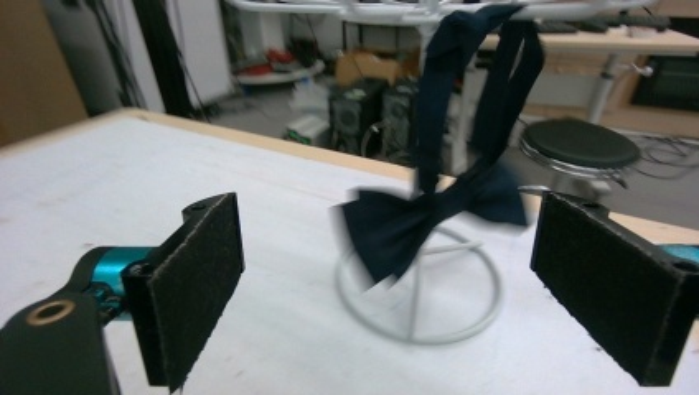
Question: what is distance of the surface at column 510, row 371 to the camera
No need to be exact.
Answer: The camera is 9 in from the surface at column 510, row 371.

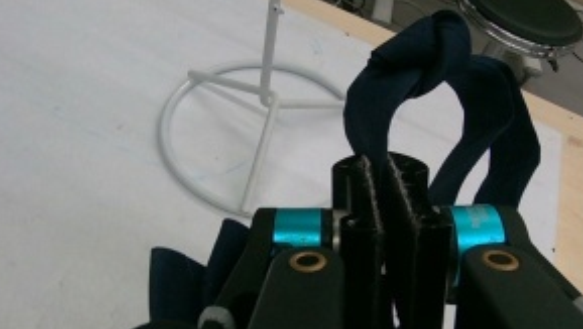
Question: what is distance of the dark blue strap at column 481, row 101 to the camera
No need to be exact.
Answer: The camera is 5 in from the dark blue strap at column 481, row 101.

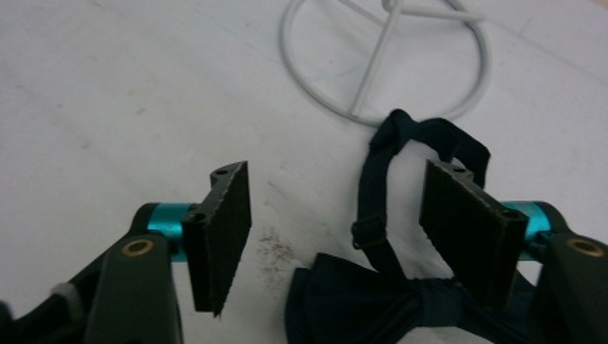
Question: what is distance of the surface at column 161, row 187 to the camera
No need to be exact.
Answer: The camera is 6 in from the surface at column 161, row 187.

